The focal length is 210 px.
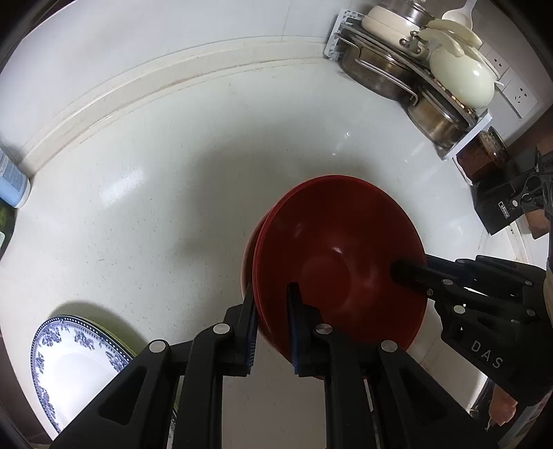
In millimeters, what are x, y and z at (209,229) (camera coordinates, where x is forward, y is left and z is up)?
(204, 64, 6)

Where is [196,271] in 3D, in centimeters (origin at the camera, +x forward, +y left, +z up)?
(18.8, 7.3, -3.4)

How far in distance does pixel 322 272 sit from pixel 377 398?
0.113 metres

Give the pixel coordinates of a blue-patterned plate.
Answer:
(73, 363)

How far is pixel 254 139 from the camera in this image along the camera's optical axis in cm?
25.4

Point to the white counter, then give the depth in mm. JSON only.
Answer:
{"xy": [173, 173], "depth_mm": 219}

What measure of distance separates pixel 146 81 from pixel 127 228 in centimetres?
26.3

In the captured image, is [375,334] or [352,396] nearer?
[352,396]

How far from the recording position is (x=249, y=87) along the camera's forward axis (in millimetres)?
297

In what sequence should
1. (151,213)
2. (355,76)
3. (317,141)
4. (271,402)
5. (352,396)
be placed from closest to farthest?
1. (352,396)
2. (271,402)
3. (151,213)
4. (317,141)
5. (355,76)

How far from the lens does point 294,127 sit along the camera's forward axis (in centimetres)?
27.3

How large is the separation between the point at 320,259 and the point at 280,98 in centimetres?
27.8

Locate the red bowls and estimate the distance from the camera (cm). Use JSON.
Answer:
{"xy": [339, 263], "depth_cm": 16.4}

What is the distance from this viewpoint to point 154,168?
0.218 metres

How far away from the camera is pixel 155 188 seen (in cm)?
20.9

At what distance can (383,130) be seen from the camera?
0.316 metres

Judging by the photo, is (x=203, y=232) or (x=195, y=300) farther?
(x=203, y=232)

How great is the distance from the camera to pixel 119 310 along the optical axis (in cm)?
16.0

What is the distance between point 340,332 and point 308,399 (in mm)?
149

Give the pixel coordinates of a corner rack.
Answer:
[415,69]

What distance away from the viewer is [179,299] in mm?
177
